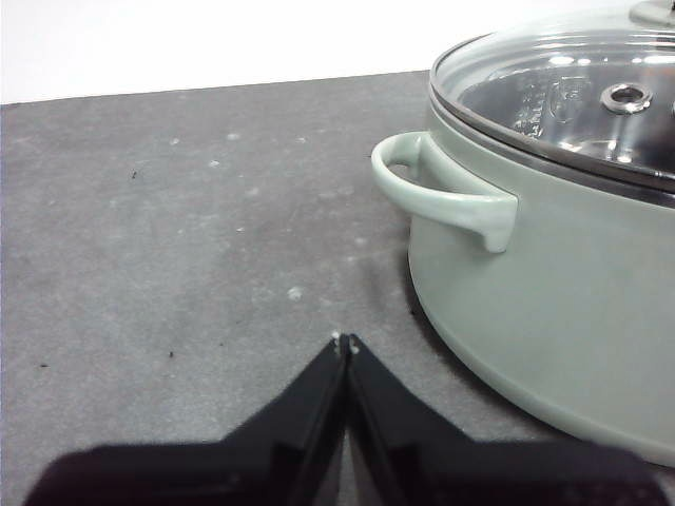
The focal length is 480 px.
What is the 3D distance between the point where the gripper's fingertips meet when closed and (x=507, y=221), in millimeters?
85

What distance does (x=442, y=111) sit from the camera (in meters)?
0.215

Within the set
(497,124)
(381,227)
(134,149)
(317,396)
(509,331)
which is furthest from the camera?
(134,149)

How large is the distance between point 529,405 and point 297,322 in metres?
0.142

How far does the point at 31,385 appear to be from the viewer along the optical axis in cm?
26.7

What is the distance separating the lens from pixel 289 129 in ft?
1.860

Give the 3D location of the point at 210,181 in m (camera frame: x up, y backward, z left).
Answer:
(0.069, -0.462, 0.130)

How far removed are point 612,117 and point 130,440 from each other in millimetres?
345

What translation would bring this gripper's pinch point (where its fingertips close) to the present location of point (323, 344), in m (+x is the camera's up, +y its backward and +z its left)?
(-0.027, -0.153, 0.013)

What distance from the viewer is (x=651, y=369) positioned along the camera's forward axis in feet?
0.571

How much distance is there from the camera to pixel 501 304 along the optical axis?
20.7 centimetres

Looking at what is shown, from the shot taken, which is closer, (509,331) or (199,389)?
(509,331)

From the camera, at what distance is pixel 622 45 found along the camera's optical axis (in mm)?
309

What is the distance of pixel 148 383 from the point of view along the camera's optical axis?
10.47 inches

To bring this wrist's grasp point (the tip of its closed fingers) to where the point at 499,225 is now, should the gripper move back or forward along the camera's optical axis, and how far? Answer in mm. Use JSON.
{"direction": "forward", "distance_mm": 46}

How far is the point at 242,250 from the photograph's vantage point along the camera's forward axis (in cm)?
36.7

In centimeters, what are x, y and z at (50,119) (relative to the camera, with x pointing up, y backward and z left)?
(17.1, -61.4, 37.7)

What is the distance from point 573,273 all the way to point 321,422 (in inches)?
4.92

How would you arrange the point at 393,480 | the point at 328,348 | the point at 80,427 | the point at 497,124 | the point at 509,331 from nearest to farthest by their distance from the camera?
the point at 393,480, the point at 328,348, the point at 497,124, the point at 509,331, the point at 80,427

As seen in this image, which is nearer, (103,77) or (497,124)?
(497,124)

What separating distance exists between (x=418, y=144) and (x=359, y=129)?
0.346m

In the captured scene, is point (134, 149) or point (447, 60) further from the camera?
point (134, 149)

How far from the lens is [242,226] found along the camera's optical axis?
1.297ft

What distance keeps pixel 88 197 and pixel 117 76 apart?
320 mm

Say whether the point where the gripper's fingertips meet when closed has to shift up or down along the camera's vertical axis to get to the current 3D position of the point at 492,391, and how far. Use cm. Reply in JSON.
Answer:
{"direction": "down", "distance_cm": 4.6}

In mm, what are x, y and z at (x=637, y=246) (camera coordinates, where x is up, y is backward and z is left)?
(2, -156, -94)

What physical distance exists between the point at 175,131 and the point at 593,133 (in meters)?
0.447
